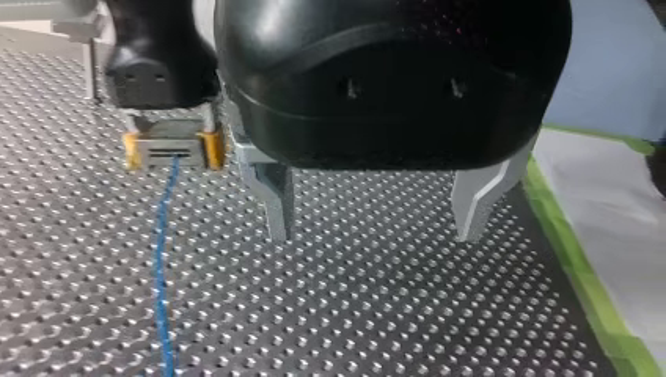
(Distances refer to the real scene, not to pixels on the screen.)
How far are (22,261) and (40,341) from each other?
0.266 feet

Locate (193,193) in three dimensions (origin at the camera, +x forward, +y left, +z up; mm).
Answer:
(490, 147, 5)

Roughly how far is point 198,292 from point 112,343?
0.074 metres

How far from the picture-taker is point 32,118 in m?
0.525

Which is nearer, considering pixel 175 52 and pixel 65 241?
pixel 175 52

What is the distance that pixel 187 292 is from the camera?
0.396m

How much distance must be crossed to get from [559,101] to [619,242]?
349 mm

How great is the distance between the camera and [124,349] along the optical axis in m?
0.350

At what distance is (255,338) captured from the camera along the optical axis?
1.243 feet

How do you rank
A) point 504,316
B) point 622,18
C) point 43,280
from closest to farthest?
point 43,280, point 504,316, point 622,18

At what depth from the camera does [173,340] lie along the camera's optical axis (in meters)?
0.361

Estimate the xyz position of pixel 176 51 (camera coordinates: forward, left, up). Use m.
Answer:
(0.288, 0.096, 0.089)

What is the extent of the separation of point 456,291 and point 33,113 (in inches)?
19.41

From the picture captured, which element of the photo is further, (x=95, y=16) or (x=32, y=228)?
(x=95, y=16)

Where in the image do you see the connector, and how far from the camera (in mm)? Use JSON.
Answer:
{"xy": [170, 150], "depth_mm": 329}

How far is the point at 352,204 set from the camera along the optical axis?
53.8 centimetres

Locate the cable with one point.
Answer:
(161, 259)

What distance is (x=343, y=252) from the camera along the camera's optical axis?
47.5cm

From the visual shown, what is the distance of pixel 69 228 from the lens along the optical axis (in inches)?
16.55
